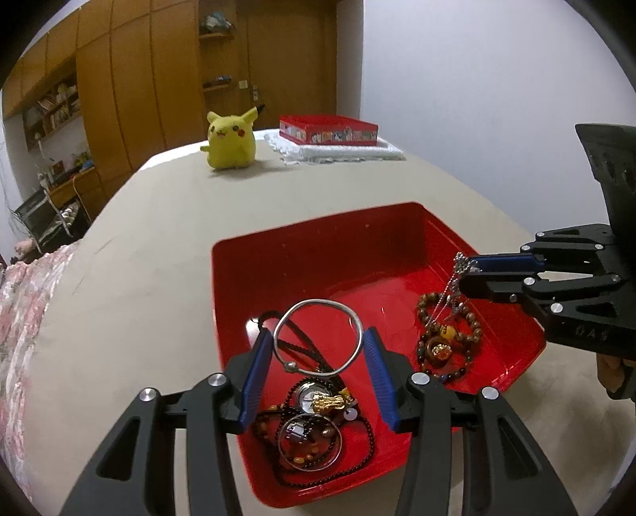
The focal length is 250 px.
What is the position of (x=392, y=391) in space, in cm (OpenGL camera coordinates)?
(2.5, -4.1, -7.2)

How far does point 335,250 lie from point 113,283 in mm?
330

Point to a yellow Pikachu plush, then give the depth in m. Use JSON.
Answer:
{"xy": [231, 139], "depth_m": 0.482}

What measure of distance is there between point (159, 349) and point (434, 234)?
1.108 feet

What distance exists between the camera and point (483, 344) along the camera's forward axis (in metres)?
0.209

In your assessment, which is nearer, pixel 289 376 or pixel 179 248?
pixel 289 376

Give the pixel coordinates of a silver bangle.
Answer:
[318, 338]

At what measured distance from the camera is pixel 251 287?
0.865 ft

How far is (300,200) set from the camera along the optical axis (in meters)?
0.418

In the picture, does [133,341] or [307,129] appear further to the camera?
[307,129]

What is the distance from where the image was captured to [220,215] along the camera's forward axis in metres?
0.386

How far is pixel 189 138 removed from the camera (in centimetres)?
154.5

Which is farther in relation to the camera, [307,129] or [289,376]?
[307,129]

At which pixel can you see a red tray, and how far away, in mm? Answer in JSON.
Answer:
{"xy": [318, 253], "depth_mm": 279}

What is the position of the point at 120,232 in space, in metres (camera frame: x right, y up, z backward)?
(-0.398, 0.076, -0.367)

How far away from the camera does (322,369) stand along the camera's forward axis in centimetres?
18.9

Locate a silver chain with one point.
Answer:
[452, 290]

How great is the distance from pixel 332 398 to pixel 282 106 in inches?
105.86

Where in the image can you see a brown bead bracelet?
(448, 338)

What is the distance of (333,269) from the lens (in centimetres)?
28.8

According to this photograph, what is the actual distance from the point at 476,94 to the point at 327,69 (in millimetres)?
1878

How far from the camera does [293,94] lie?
81.20 inches
